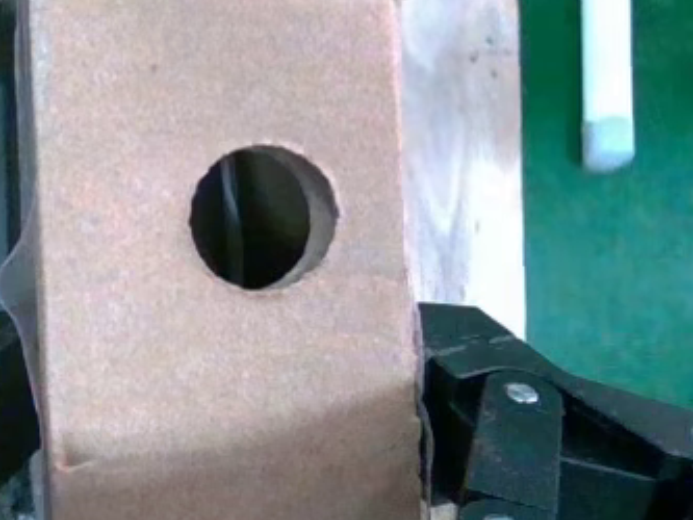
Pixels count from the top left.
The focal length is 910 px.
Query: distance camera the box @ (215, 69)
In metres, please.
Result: Roughly 0.118 m from the viewpoint.
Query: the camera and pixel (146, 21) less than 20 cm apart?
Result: Yep
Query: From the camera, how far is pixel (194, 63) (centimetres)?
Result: Roughly 11.7 cm.
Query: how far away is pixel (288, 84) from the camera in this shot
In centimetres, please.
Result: That's 12.1 cm.
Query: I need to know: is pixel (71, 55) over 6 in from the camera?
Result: Nope
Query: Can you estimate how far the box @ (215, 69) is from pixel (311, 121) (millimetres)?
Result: Looks like 15 mm.
